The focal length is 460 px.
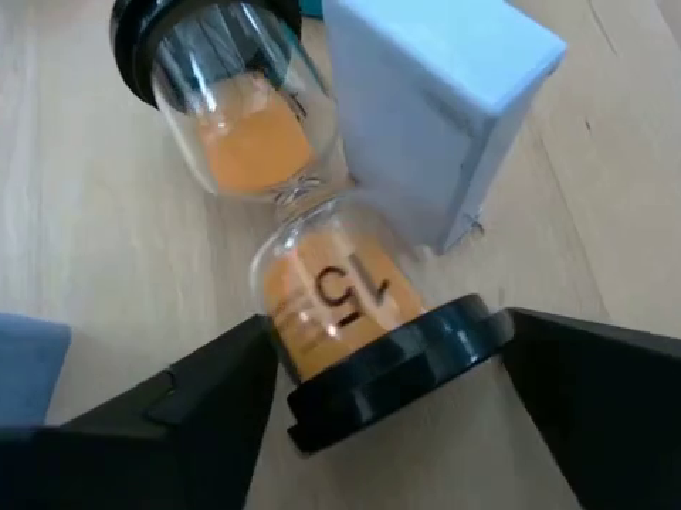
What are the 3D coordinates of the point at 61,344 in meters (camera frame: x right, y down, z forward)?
(-0.070, 0.023, 0.118)

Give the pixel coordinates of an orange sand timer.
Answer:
(291, 213)

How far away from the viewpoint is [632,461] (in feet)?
0.21

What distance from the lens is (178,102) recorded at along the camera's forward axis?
10.1cm

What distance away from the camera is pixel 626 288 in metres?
0.11

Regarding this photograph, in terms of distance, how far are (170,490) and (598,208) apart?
0.11 meters

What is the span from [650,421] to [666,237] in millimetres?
70

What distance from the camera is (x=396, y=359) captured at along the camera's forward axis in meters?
0.07

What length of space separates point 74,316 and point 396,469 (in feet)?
0.30

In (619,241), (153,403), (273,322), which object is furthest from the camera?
(619,241)

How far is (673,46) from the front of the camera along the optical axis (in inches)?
5.00

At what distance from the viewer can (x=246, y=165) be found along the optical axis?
0.10 meters

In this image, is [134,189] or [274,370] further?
[134,189]

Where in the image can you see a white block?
(447, 99)

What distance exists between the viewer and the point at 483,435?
104 mm

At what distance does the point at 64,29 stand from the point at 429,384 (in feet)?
0.53

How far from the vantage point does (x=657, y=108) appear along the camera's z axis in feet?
0.40

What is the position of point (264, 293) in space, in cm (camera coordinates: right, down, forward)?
(-1.5, 0.8, 9.5)
